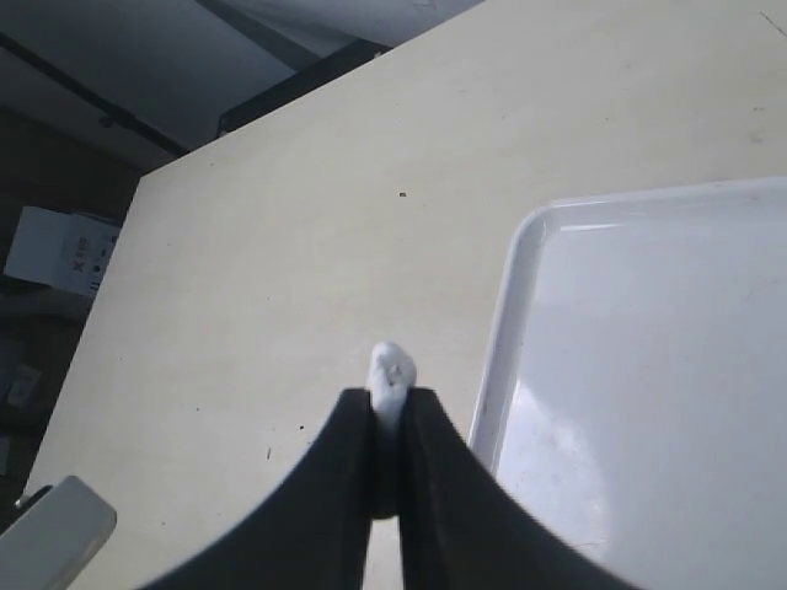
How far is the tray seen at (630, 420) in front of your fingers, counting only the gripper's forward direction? Approx. 16.0 cm
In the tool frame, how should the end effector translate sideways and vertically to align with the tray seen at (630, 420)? 12.4 cm right and 10.8 cm down
